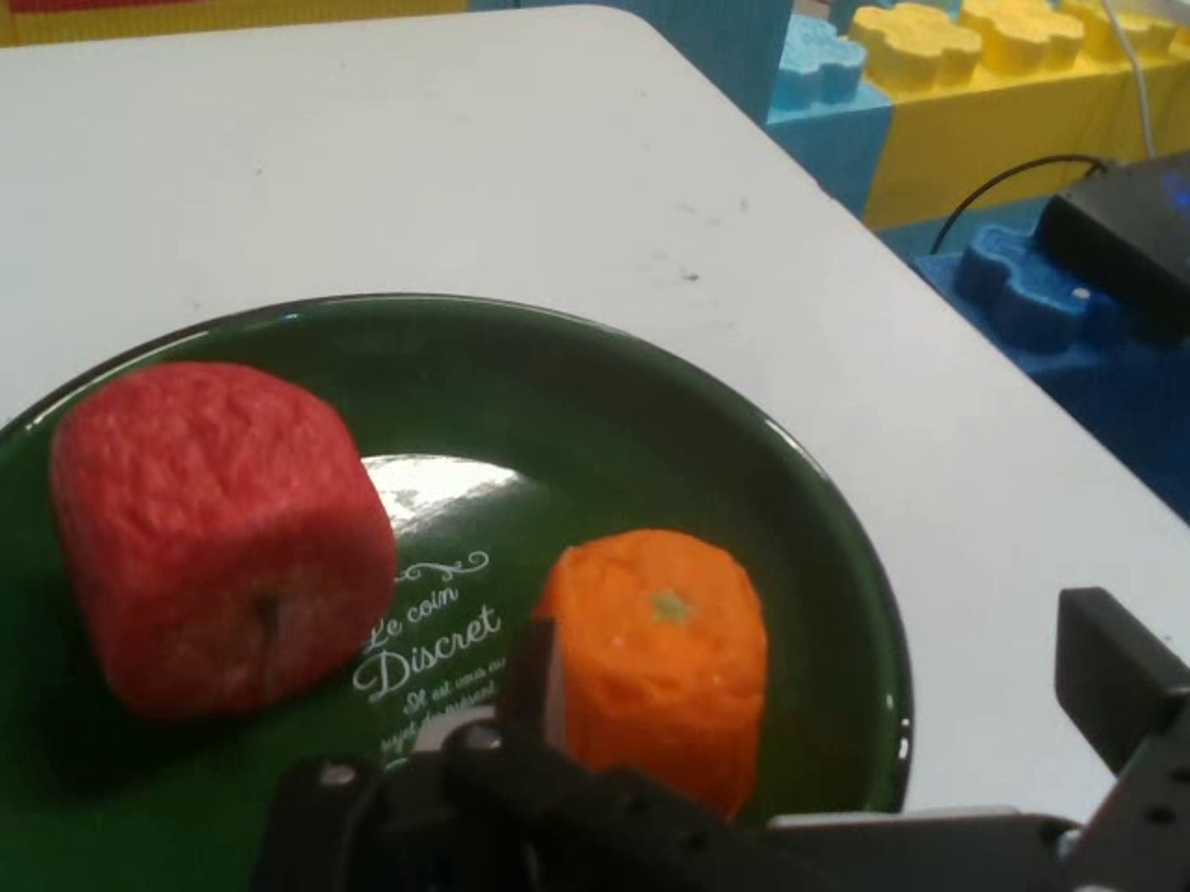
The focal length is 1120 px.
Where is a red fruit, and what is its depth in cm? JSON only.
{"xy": [225, 534], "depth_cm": 21.8}
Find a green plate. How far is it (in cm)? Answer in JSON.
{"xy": [523, 435], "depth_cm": 32.8}
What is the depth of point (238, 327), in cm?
30.9
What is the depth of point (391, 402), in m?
0.33
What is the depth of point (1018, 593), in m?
0.32
